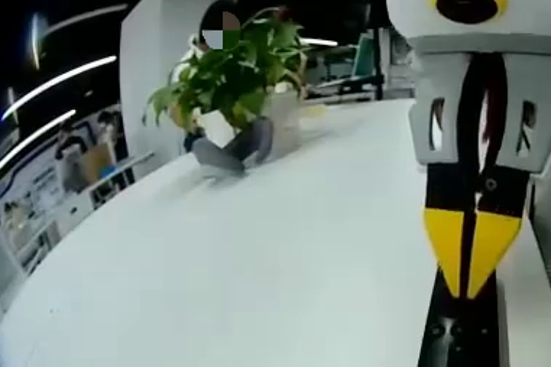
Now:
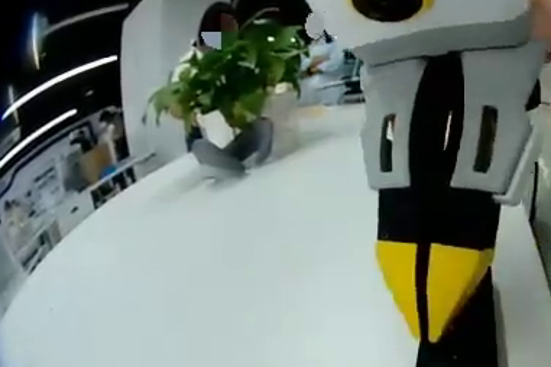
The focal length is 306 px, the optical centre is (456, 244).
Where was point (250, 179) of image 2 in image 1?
[251, 178]
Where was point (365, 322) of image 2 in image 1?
[366, 319]
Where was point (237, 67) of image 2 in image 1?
[237, 66]
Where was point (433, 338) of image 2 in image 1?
moved
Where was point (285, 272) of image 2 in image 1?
[287, 270]
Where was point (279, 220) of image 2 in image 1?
[280, 218]
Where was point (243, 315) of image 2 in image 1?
[245, 313]
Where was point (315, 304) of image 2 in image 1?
[317, 301]
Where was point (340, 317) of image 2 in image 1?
[342, 313]
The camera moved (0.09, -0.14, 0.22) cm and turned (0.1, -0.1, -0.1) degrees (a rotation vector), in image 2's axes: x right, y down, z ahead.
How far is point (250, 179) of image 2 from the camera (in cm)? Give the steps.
Same point in image 1: (251, 178)
Lens distortion: too large to triangulate
Depth by eye: about 39.9 cm
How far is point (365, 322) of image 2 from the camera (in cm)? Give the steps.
Same point in image 1: (366, 319)
Lens distortion: too large to triangulate
Depth by eye: about 16.8 cm
